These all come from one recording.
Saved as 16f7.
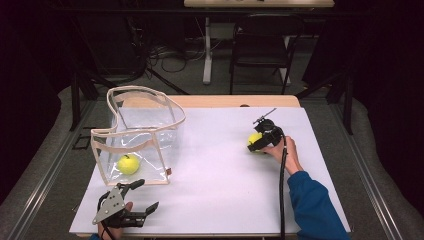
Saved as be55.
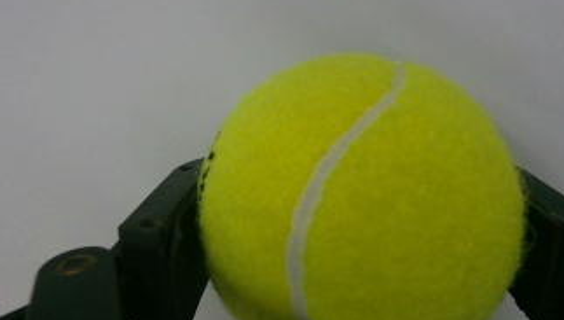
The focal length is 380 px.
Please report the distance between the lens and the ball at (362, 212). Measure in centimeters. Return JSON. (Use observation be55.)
{"value_cm": 5.7}
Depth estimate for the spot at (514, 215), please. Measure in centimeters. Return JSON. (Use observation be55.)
{"value_cm": 6.3}
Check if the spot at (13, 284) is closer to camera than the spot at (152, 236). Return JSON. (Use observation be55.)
{"value": false}
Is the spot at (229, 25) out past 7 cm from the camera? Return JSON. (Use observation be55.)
{"value": true}
